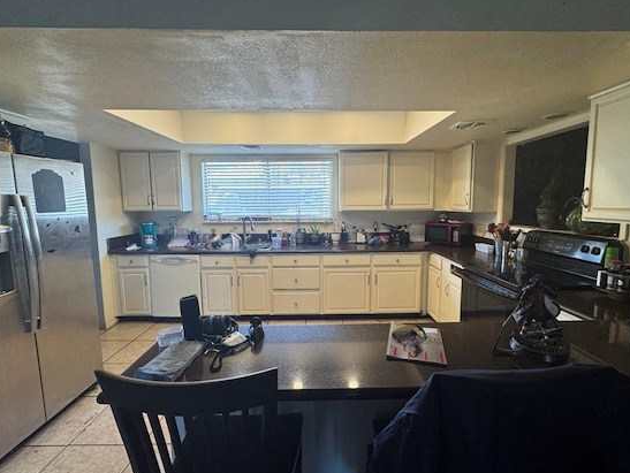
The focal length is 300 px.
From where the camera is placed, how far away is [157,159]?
3.77 meters

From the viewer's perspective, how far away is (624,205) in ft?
5.03

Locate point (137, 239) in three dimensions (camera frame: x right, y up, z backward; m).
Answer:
(-2.39, -0.04, -4.07)

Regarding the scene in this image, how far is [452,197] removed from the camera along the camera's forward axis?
144 inches

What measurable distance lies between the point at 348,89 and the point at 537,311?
53.6 inches

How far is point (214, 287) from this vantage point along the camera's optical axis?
12.0 feet

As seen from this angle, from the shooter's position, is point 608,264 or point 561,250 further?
point 561,250

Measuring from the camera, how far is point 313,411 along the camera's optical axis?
1230mm

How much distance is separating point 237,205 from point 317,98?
8.76 feet

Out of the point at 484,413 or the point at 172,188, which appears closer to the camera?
the point at 484,413

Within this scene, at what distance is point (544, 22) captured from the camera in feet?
3.21

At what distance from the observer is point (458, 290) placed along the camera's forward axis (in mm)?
2784

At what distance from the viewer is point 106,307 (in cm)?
355

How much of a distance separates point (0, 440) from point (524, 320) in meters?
2.84

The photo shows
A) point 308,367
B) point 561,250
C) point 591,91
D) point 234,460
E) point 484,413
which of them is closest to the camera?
point 484,413

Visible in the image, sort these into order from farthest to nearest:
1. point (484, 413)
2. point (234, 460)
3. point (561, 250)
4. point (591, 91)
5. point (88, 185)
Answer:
point (88, 185), point (561, 250), point (591, 91), point (234, 460), point (484, 413)

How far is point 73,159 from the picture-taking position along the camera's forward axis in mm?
3206

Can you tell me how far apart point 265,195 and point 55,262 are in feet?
8.01

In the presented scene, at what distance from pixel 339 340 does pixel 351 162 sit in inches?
113

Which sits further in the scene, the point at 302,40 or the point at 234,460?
the point at 302,40

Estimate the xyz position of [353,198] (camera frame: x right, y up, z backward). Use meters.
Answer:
(0.50, 0.50, -3.81)

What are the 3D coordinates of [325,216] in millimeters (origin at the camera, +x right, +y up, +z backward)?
(157, 282, -4173)

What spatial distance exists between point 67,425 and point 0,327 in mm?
852
